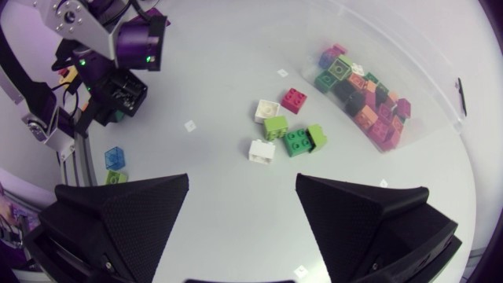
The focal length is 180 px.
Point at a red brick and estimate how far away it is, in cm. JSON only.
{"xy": [295, 99], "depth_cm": 27.8}
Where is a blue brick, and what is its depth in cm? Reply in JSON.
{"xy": [115, 157], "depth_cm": 24.1}
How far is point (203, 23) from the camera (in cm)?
42.3
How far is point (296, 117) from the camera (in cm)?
28.6
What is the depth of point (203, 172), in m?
0.251
